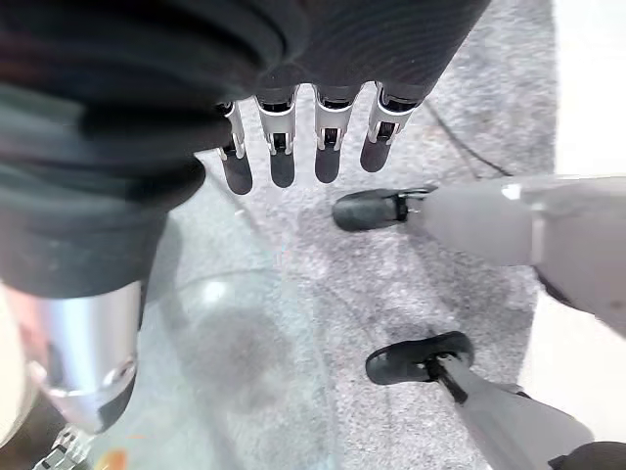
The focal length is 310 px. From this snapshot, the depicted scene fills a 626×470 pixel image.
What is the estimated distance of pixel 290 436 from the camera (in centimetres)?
63.4

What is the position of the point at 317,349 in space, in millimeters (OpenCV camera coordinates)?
(39, 190, 603)

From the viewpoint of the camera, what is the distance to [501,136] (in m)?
0.527

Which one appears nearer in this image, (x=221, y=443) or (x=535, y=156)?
(x=535, y=156)

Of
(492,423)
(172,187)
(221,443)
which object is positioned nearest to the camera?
(172,187)

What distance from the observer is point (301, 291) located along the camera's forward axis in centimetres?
58.9

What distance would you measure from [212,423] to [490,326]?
0.575 m

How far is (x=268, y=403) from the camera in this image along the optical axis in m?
0.629

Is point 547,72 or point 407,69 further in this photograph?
point 547,72

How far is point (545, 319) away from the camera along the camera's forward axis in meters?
0.578

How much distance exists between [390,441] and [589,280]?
567 mm

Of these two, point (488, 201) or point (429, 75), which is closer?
point (429, 75)

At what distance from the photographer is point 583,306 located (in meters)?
0.188

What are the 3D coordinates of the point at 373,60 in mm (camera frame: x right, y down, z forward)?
(18, -46, 75)

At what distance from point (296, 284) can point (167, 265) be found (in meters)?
0.252

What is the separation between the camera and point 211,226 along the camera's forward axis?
0.584 m

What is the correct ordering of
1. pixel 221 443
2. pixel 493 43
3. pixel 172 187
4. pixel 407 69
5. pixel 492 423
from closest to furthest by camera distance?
1. pixel 172 187
2. pixel 407 69
3. pixel 492 423
4. pixel 493 43
5. pixel 221 443

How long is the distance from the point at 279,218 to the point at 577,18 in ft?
1.974

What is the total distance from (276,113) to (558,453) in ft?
1.264

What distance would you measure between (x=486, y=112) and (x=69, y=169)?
0.634m

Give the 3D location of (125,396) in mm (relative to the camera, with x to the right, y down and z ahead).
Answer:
(-42, 35, 76)

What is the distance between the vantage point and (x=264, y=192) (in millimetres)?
567

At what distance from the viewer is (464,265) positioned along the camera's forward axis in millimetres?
569
